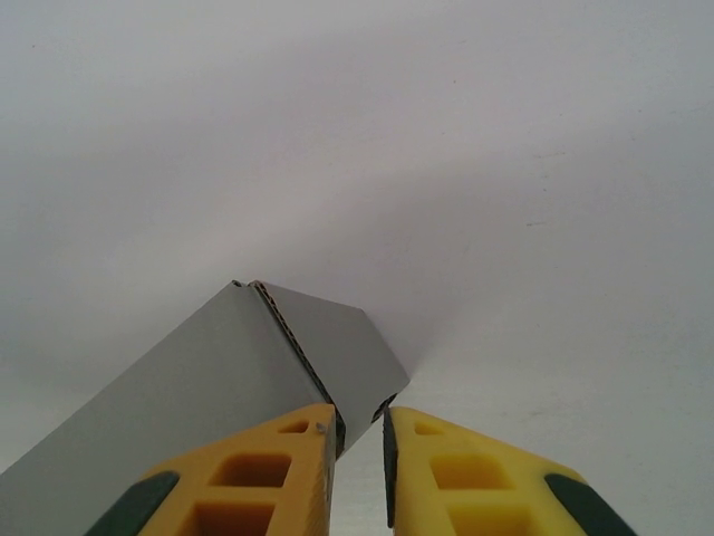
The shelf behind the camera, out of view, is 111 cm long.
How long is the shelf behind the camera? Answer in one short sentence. The shelf is 111 cm long.
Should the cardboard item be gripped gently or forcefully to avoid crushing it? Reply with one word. Gently
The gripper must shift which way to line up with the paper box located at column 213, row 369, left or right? Left.
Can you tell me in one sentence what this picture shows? A grey cardboard box rests on a plain white surface, with the orange and yellow fingers of a gripper in the foreground.
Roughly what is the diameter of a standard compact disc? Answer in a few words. About 12 centimetres
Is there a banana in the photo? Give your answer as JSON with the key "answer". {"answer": "no"}
